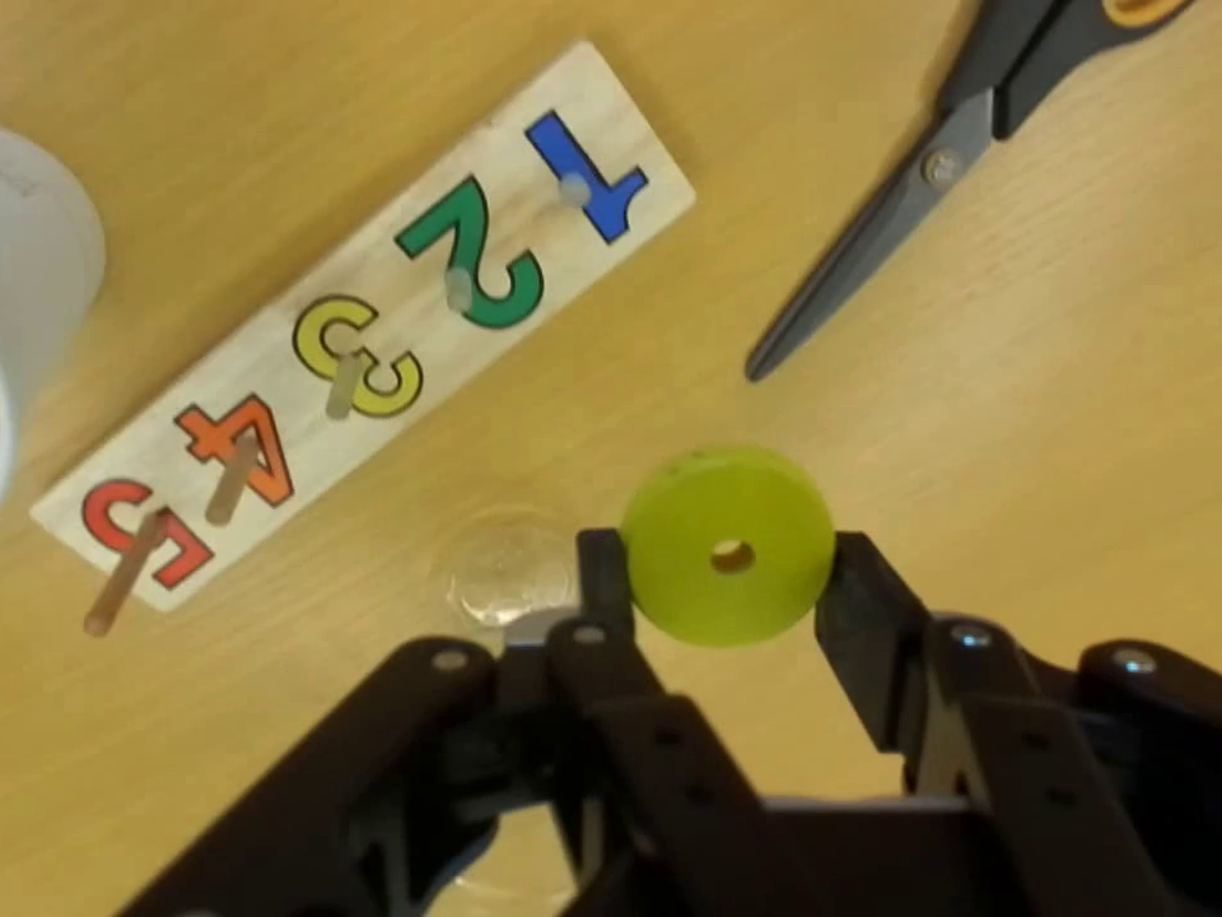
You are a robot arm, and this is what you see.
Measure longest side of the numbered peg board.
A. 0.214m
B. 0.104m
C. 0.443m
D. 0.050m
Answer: A.
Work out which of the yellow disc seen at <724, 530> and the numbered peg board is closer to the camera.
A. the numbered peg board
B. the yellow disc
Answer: B.
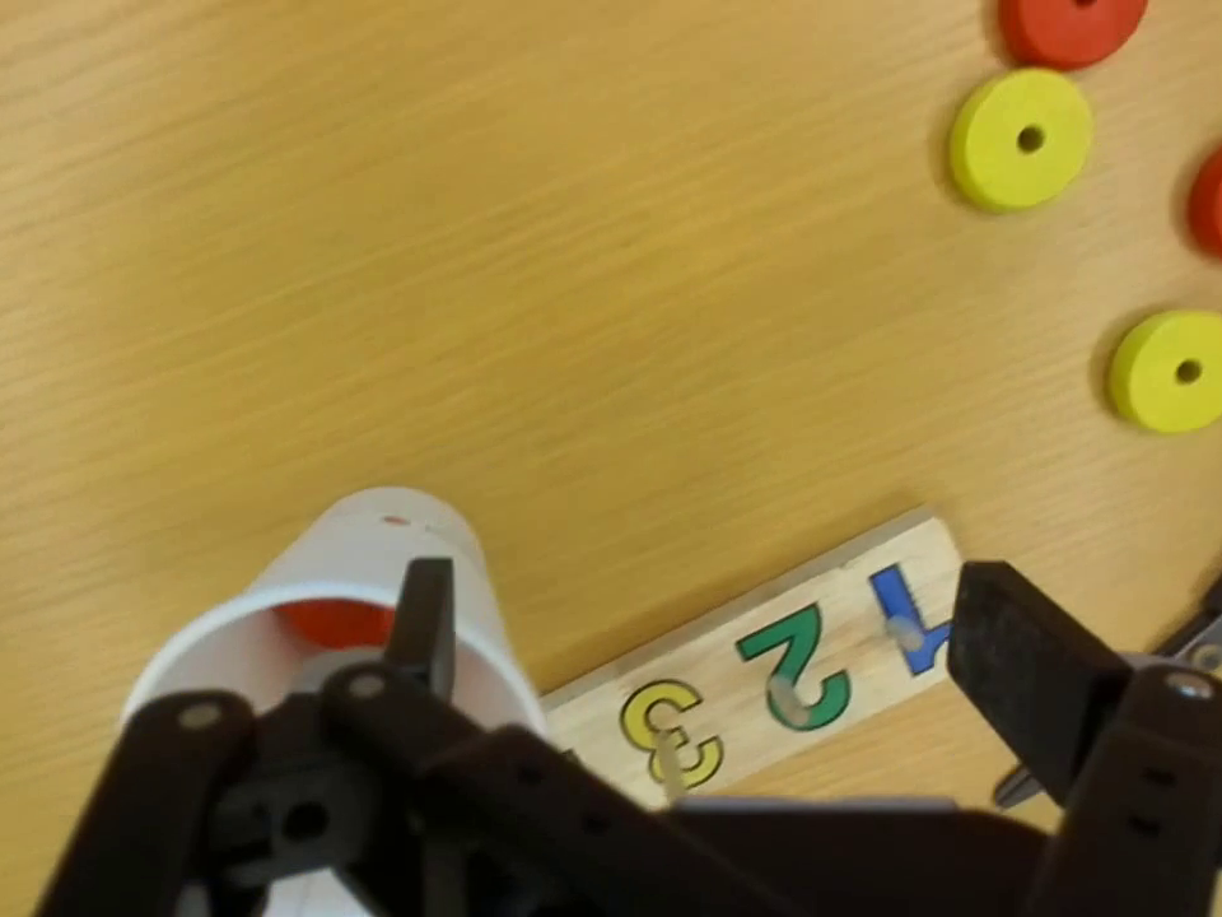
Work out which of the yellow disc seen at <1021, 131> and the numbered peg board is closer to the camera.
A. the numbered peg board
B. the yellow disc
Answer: B.
